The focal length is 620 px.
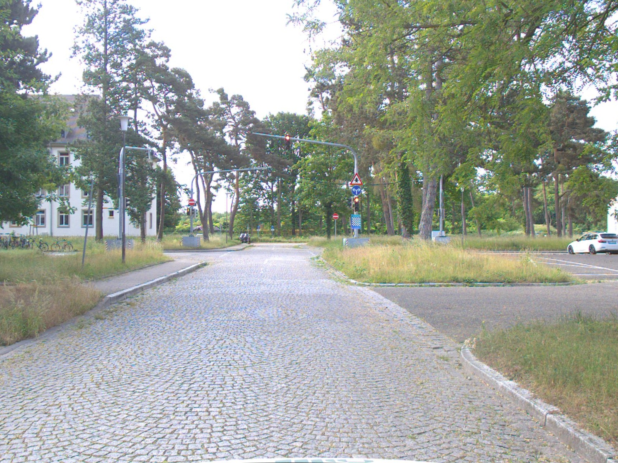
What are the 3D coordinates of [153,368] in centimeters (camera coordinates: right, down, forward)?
(-178, 151, 713)

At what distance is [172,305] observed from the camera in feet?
43.2

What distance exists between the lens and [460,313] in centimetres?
1197

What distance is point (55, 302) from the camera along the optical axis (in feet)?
36.9

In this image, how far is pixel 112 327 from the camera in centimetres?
1038

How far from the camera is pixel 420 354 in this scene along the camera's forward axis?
8252 millimetres

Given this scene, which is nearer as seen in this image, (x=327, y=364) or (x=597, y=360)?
(x=597, y=360)

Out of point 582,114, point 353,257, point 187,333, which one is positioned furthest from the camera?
point 582,114

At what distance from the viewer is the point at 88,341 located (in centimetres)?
913

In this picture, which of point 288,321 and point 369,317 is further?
point 369,317

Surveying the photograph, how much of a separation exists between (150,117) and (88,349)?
4812 centimetres

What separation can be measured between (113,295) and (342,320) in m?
6.18

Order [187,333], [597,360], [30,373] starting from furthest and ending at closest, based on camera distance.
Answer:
[187,333] → [30,373] → [597,360]

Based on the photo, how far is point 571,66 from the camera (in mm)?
8781

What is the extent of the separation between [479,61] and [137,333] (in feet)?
20.6

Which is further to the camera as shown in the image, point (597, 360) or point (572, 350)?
point (572, 350)

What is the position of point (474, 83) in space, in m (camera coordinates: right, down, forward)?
(2.06, -1.76, 7.84)

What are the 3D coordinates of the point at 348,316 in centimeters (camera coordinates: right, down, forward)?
(72, 151, 1159)

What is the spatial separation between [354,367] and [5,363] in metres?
4.39

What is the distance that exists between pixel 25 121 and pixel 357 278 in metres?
12.0

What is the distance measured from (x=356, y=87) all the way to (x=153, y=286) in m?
10.6

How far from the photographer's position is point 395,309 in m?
13.1

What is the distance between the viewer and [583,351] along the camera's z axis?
6.73 m
